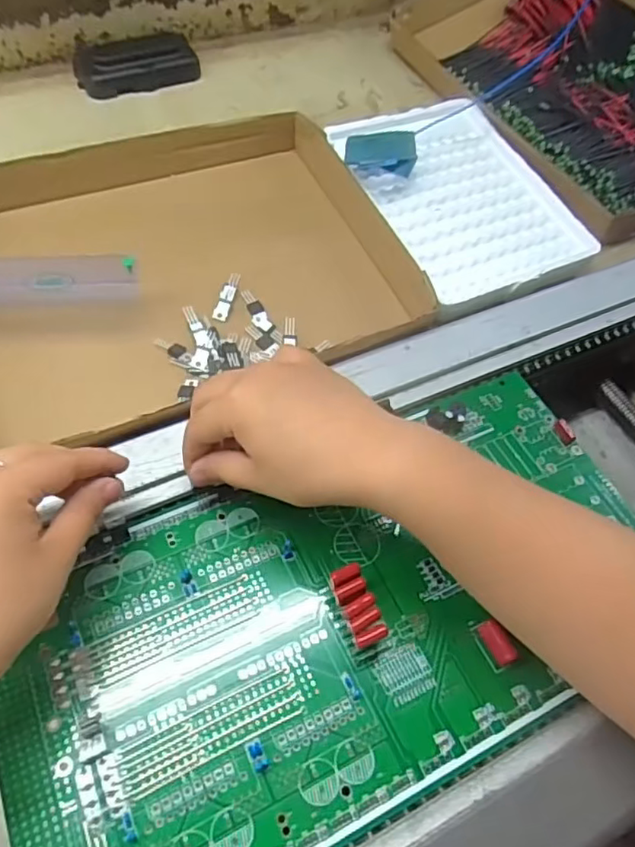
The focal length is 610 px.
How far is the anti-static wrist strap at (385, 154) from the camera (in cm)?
48.3
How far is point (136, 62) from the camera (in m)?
0.525
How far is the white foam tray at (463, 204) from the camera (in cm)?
49.4
